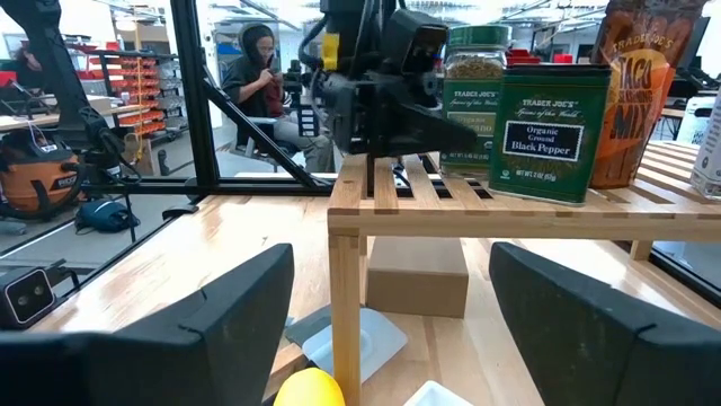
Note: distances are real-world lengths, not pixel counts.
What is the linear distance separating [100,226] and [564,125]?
2.78m

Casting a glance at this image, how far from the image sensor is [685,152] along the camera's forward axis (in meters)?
0.36

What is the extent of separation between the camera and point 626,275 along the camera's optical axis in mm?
453

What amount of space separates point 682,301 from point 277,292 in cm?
49.7

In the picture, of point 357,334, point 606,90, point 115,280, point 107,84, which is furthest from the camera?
point 107,84

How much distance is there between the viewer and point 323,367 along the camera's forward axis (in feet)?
0.96

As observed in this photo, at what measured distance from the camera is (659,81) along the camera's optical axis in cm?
24.5

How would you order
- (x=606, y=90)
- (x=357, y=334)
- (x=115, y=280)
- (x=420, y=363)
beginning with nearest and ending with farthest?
1. (x=606, y=90)
2. (x=357, y=334)
3. (x=420, y=363)
4. (x=115, y=280)

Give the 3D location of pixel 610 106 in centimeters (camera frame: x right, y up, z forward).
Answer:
(16.5, 6.3, 23.7)

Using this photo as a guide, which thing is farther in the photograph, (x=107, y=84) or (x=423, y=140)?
(x=107, y=84)

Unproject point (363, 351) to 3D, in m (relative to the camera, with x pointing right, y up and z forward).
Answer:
(0.004, -0.127, 0.313)

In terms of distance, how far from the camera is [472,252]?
519 mm

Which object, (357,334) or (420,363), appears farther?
(420,363)

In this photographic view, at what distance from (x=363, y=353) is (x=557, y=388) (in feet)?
0.83

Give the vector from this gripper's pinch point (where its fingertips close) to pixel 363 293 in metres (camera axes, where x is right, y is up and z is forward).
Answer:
(-0.005, -0.086, 0.316)

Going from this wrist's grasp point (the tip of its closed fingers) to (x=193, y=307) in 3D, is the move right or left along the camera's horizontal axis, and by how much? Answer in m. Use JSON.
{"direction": "left", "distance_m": 0.041}

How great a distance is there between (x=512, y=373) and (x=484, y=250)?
0.749ft

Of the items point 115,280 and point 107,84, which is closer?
point 115,280

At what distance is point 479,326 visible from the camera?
372 millimetres

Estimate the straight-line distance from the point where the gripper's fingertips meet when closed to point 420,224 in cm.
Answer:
11.5

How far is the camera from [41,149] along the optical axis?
2539 mm

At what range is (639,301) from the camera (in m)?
0.07

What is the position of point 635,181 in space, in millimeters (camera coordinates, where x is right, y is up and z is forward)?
(213, 17, 278)

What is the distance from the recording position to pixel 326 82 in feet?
1.07

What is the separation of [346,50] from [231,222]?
0.39m

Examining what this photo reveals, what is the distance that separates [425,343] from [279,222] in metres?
0.35

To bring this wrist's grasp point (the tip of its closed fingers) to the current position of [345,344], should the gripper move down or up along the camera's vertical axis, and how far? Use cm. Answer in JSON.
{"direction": "down", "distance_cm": 7.9}
